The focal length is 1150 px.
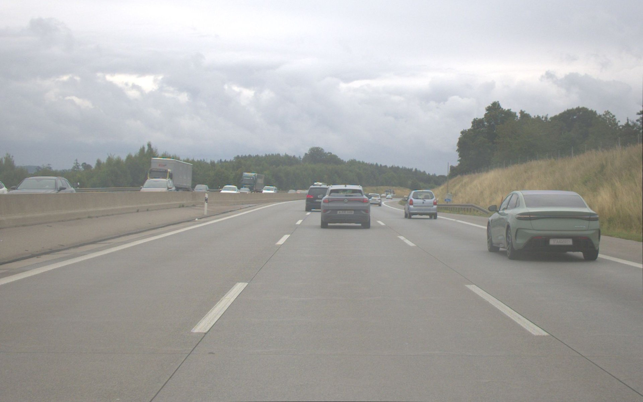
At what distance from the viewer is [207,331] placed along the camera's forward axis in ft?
39.0

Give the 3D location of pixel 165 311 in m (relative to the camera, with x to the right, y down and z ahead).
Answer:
(-1.83, 1.36, 13.66)

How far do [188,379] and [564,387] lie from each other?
2.91 m

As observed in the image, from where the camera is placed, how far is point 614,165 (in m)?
68.5

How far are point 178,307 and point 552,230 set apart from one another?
10081 millimetres

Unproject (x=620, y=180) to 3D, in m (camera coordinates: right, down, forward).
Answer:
(16.06, -0.88, 61.18)

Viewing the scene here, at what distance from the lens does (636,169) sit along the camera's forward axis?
61624 millimetres

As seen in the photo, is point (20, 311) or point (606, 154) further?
point (606, 154)

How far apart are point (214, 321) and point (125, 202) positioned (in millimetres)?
33320

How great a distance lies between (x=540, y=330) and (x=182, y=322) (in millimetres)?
3897

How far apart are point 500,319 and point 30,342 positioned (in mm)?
5300

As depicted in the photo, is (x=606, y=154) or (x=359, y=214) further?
(x=606, y=154)

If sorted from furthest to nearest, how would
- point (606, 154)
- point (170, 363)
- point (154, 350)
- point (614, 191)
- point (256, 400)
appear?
point (606, 154)
point (614, 191)
point (154, 350)
point (170, 363)
point (256, 400)

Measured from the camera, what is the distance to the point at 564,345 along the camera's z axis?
36.1ft

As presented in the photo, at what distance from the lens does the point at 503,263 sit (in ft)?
74.9

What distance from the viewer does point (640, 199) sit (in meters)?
50.1

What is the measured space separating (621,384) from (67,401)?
4161 millimetres

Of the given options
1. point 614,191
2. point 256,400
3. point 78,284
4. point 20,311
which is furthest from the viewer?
point 614,191

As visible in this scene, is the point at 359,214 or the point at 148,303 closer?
the point at 148,303

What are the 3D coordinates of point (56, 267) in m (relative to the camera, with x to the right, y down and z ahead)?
(-4.69, 1.25, 20.44)

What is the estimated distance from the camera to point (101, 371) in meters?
9.37

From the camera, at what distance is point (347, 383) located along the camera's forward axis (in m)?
8.93

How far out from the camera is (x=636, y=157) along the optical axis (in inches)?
2501
